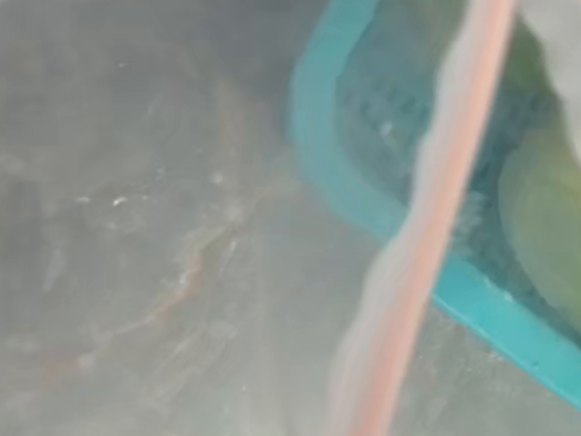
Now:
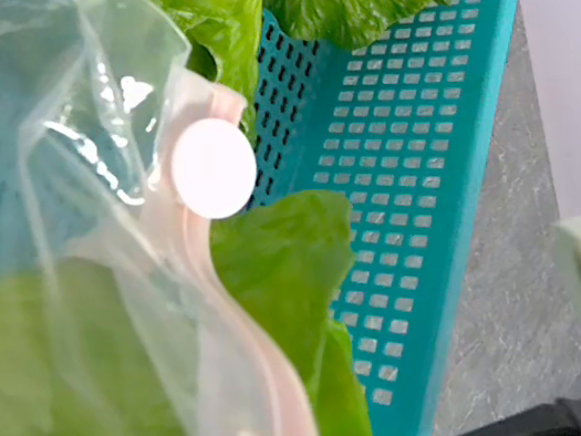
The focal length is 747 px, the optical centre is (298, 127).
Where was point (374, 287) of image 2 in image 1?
out of view
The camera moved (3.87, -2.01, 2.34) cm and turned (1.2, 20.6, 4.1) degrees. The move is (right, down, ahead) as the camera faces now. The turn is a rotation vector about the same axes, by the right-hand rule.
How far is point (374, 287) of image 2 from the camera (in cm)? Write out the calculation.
Same point in image 1: out of view, so can't triangulate
Estimated depth ≈ 37.9 cm
